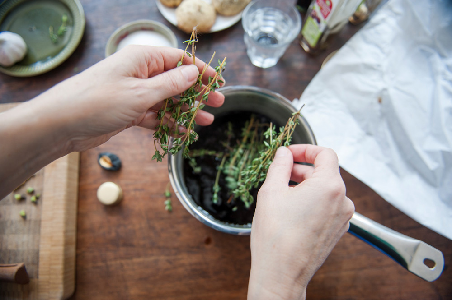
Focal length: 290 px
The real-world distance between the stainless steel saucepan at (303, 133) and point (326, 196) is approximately 83 mm.
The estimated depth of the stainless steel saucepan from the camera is 316 mm.
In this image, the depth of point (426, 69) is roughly 401 mm.
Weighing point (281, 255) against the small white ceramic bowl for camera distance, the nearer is point (281, 255).
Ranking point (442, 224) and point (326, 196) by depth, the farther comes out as point (442, 224).
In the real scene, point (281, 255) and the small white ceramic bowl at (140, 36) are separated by 369 mm, point to point.
